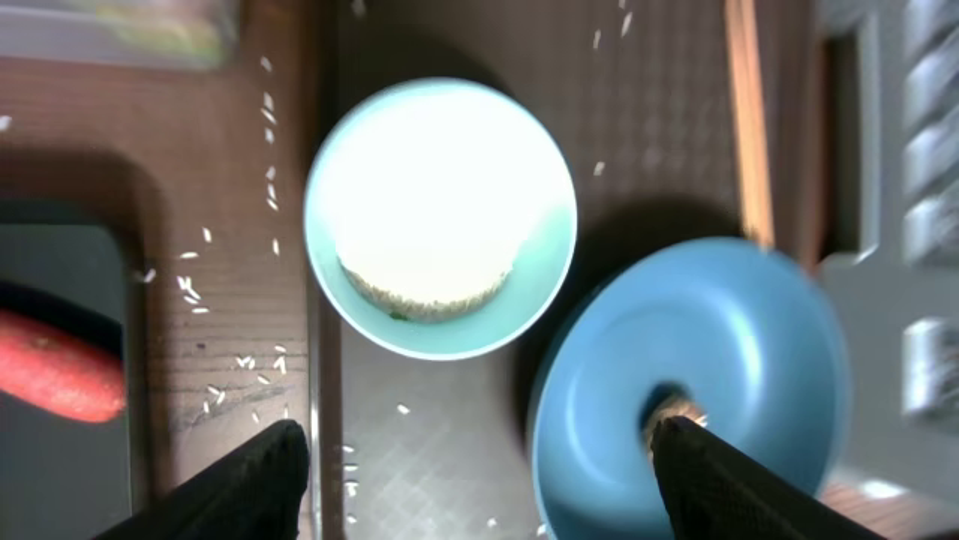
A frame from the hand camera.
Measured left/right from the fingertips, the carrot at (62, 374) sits 16.6 cm left.
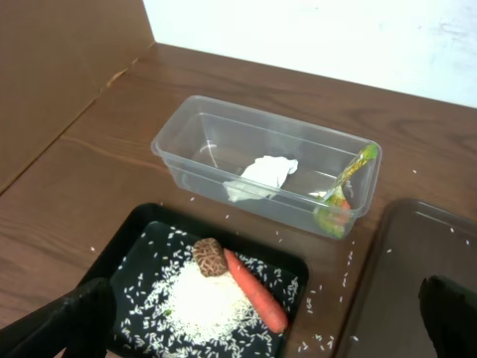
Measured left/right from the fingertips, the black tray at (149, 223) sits 18.5 cm left.
